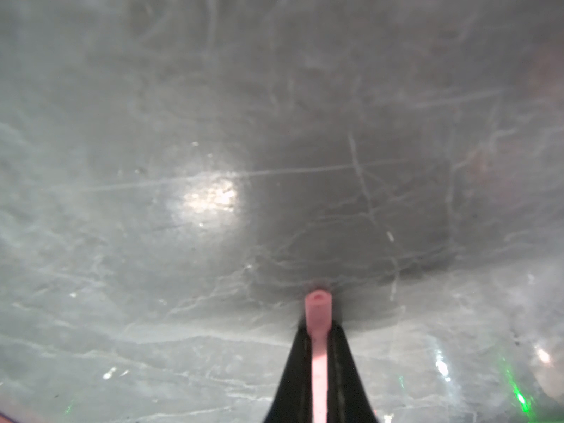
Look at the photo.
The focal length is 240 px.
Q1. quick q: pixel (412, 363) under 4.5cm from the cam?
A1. no

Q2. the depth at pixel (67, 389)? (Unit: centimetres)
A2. 10.5cm

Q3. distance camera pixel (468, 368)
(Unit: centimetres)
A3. 9.7cm

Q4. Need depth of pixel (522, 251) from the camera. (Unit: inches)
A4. 2.4in

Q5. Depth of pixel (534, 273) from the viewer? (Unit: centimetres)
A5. 6.5cm

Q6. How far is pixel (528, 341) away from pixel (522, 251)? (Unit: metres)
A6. 0.054m

